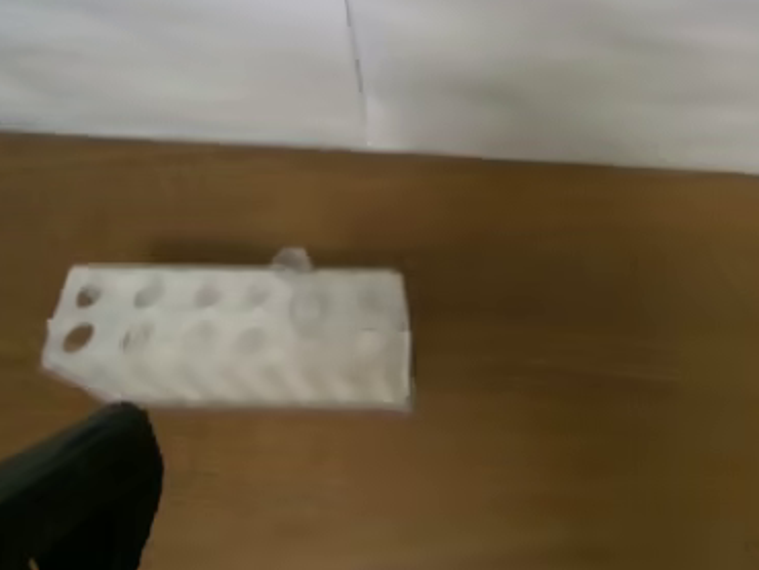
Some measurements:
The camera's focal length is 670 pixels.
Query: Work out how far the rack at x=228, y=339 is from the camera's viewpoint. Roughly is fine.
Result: 36 cm
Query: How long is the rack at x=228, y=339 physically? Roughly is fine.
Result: 19 cm
